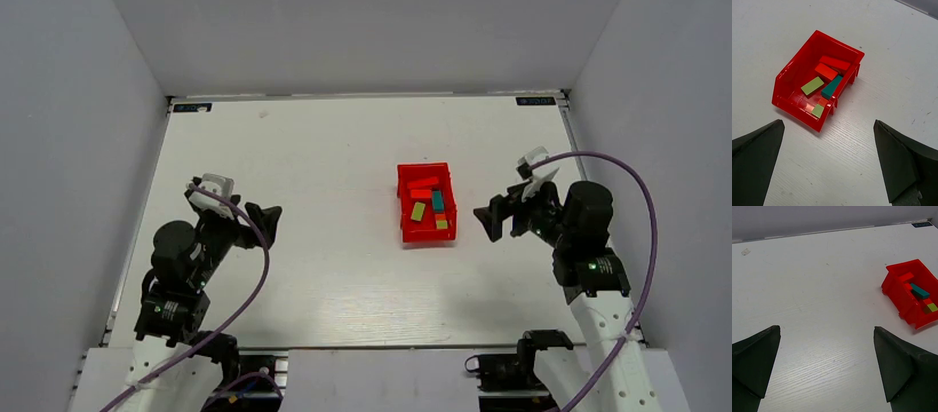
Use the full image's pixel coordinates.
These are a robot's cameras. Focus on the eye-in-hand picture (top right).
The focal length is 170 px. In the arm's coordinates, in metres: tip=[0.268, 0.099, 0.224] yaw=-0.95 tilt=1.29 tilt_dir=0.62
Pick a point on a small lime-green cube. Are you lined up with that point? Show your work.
Small lime-green cube: at (818, 110)
Spot straight below the gripper: (830, 154)
Offset right in the picture ≈ -0.028 m
Offset up in the picture ≈ 0.084 m
Picture right, in the arm's axes = (cos(yaw), sin(yaw)) = (cos(-0.95), sin(-0.95)) = (0.582, -0.813)
Picture up, in the arm's axes = (-sin(yaw), cos(yaw)) = (0.813, 0.582)
Move = offset right * picture right + offset up * picture up = -0.028 * (0.582, -0.813) + 0.084 * (0.813, 0.582) = (0.052, 0.072) m
New position = tip + move = (0.268, 0.099) + (0.052, 0.072) = (0.320, 0.171) m
Distance to move = sqrt(0.052^2 + 0.072^2) = 0.089 m
Lined up (within 0.02 m)? 0.089 >= 0.02, so no
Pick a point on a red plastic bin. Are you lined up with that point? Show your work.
Red plastic bin: at (793, 64)
Spot straight below the gripper: (830, 154)
Offset right in the picture ≈ -0.077 m
Offset up in the picture ≈ 0.163 m
Picture right, in the arm's axes = (cos(yaw), sin(yaw)) = (cos(-0.95), sin(-0.95)) = (0.582, -0.813)
Picture up, in the arm's axes = (-sin(yaw), cos(yaw)) = (0.813, 0.582)
Move = offset right * picture right + offset up * picture up = -0.077 * (0.582, -0.813) + 0.163 * (0.813, 0.582) = (0.088, 0.157) m
New position = tip + move = (0.268, 0.099) + (0.088, 0.157) = (0.356, 0.256) m
Distance to move = sqrt(0.088^2 + 0.157^2) = 0.180 m
Lined up (within 0.02 m)? 0.180 >= 0.02, so no
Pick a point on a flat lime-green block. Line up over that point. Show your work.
Flat lime-green block: at (812, 86)
Spot straight below the gripper: (830, 154)
Offset right in the picture ≈ -0.044 m
Offset up in the picture ≈ 0.146 m
Picture right, in the arm's axes = (cos(yaw), sin(yaw)) = (cos(-0.95), sin(-0.95)) = (0.582, -0.813)
Picture up, in the arm's axes = (-sin(yaw), cos(yaw)) = (0.813, 0.582)
Move = offset right * picture right + offset up * picture up = -0.044 * (0.582, -0.813) + 0.146 * (0.813, 0.582) = (0.093, 0.121) m
New position = tip + move = (0.268, 0.099) + (0.093, 0.121) = (0.361, 0.220) m
Distance to move = sqrt(0.093^2 + 0.121^2) = 0.153 m
Already lined up (within 0.02 m)? 0.153 >= 0.02, so no
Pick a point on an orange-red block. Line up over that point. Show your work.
Orange-red block: at (825, 72)
Spot straight below the gripper: (830, 154)
Offset right in the picture ≈ -0.014 m
Offset up in the picture ≈ 0.176 m
Picture right, in the arm's axes = (cos(yaw), sin(yaw)) = (cos(-0.95), sin(-0.95)) = (0.582, -0.813)
Picture up, in the arm's axes = (-sin(yaw), cos(yaw)) = (0.813, 0.582)
Move = offset right * picture right + offset up * picture up = -0.014 * (0.582, -0.813) + 0.176 * (0.813, 0.582) = (0.135, 0.114) m
New position = tip + move = (0.268, 0.099) + (0.135, 0.114) = (0.403, 0.213) m
Distance to move = sqrt(0.135^2 + 0.114^2) = 0.177 m
Already lined up (within 0.02 m)? 0.177 >= 0.02, so no
